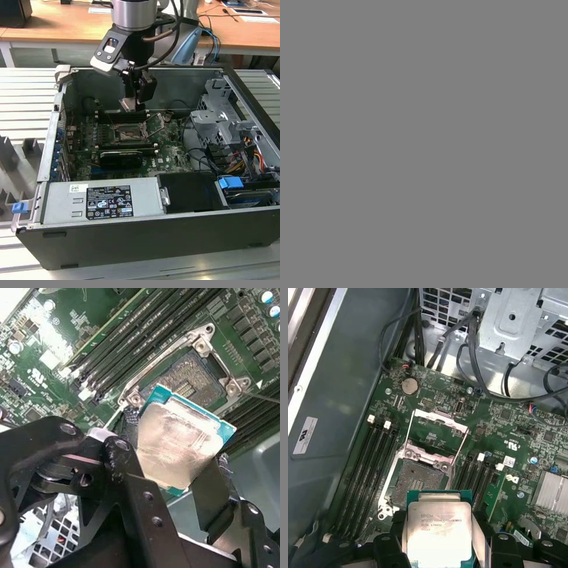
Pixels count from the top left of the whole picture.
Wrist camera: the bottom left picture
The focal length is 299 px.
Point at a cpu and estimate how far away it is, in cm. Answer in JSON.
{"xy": [175, 438], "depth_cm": 14.3}
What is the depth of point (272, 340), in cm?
23.7
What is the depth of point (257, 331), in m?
0.233
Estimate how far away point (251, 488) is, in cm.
26.4
